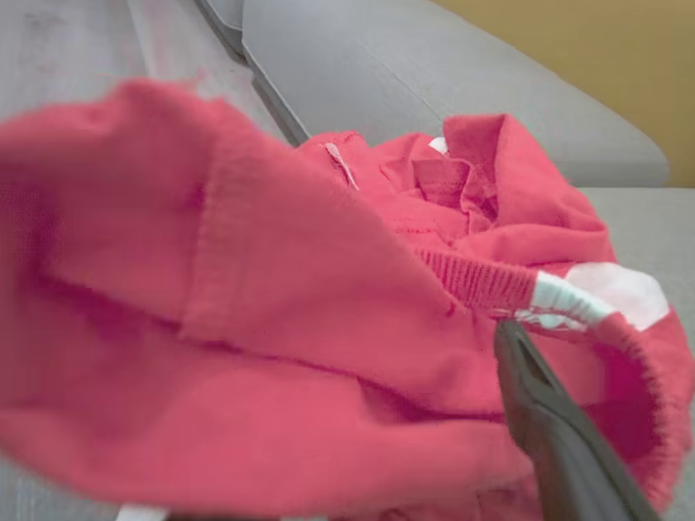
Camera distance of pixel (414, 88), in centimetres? 64.1 cm.
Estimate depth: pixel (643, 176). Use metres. 0.629 m.
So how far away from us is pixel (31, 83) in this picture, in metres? 1.139 m.
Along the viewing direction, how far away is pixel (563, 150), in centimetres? 55.3 cm.
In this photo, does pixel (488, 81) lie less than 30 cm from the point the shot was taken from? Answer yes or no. No.
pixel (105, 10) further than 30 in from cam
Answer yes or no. Yes.
